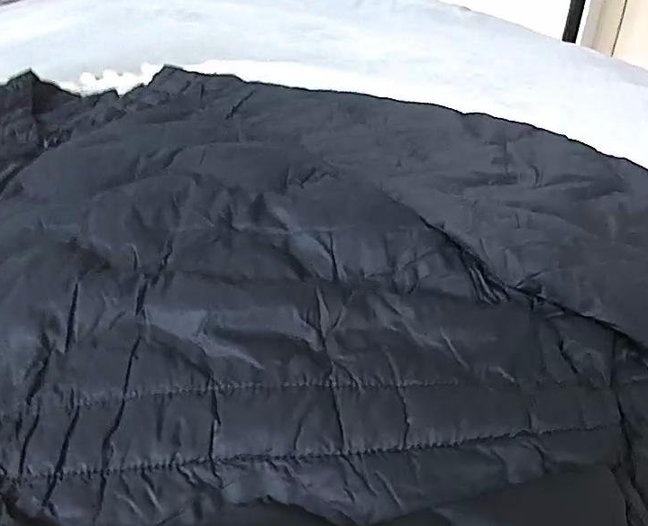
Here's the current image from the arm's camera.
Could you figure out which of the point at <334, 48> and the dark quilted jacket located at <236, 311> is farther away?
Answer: The point at <334, 48>.
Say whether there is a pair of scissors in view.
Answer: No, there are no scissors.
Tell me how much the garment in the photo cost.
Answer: I can't tell its price from the photo.
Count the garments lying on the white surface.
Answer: There is one garment on the white surface.
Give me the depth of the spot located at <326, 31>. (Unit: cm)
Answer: Around 74.5 centimeters.
